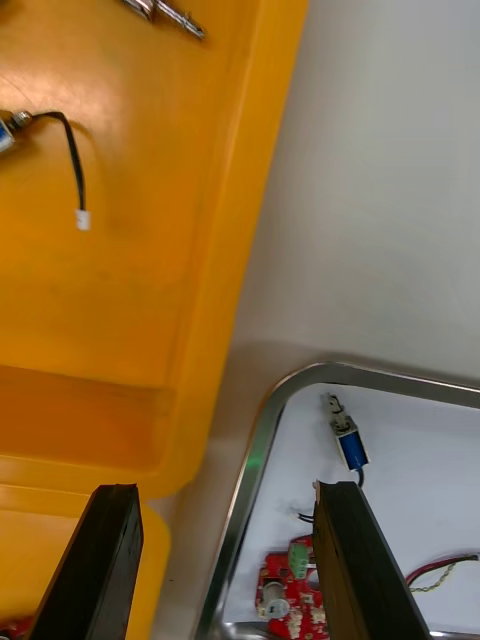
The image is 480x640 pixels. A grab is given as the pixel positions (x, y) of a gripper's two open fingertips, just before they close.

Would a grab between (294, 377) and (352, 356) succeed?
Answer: No

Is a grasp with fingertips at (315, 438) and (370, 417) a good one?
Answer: Yes

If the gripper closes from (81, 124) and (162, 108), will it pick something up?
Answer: No

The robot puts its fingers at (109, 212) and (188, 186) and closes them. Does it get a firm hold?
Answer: No

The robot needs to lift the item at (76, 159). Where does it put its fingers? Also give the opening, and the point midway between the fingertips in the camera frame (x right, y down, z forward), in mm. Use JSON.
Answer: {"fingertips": [[60, 173], [113, 155]], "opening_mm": 26, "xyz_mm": [-68, -69, 185]}

